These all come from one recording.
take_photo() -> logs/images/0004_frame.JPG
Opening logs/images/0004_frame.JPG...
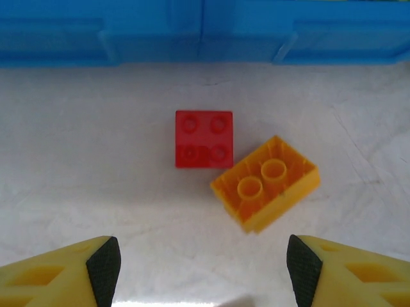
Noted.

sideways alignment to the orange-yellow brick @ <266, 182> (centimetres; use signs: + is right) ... 3.3
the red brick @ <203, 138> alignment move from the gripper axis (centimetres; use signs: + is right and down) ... 0.1, -2.0
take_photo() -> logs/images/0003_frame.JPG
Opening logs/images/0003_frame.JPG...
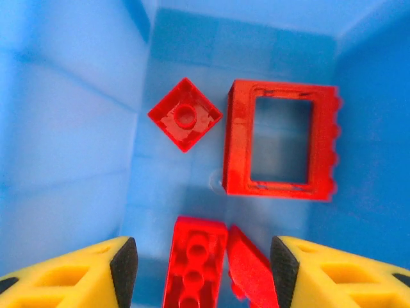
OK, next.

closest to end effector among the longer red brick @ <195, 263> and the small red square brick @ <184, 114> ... longer red brick
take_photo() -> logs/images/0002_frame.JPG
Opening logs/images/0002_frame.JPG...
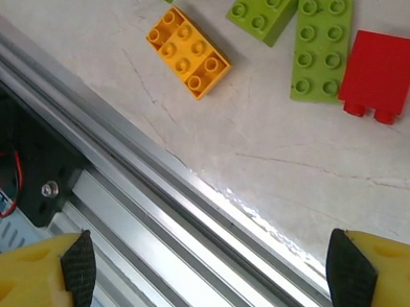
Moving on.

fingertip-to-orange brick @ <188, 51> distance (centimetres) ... 19.1
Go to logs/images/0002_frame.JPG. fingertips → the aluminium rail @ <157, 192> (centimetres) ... 20.8
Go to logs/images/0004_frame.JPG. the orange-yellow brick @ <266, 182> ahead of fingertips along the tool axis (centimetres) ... 4.4
